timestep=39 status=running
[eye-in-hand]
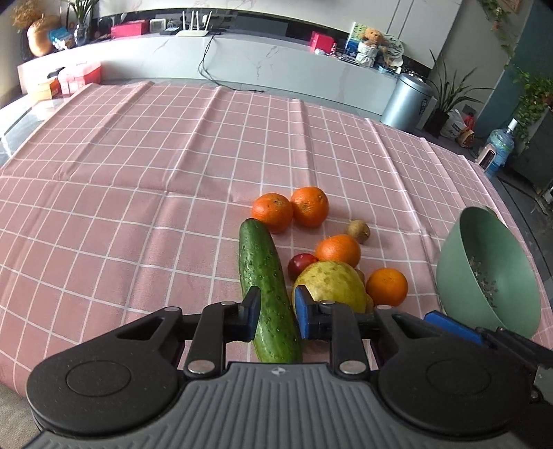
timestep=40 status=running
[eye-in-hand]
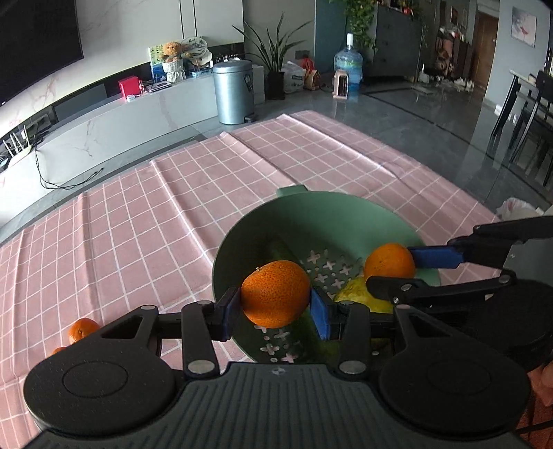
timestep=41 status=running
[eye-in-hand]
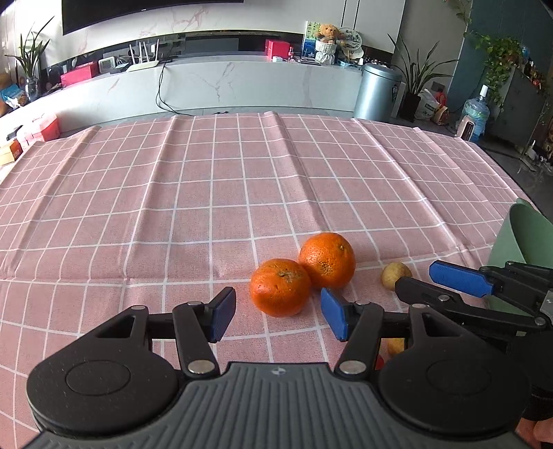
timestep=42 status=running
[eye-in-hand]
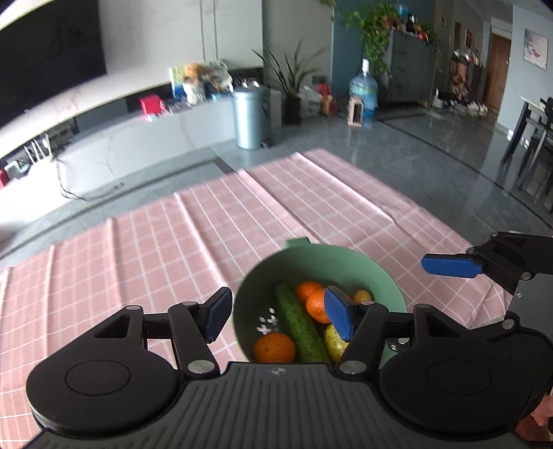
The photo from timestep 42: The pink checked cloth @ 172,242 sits 455 mm from the camera.
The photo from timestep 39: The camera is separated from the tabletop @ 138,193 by 275 mm.
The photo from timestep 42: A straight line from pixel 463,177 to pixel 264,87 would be 1525 mm long.
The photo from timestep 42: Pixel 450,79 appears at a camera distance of 3261 mm.
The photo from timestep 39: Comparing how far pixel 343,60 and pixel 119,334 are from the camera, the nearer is pixel 119,334.
